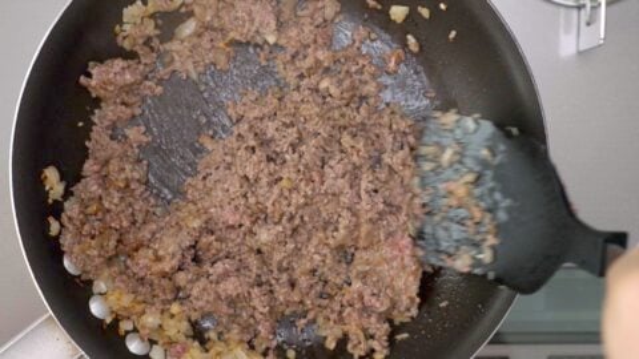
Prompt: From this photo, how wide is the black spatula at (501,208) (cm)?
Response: About 7.8 cm.

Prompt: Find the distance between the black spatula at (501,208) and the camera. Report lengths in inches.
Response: About 22.3 in.

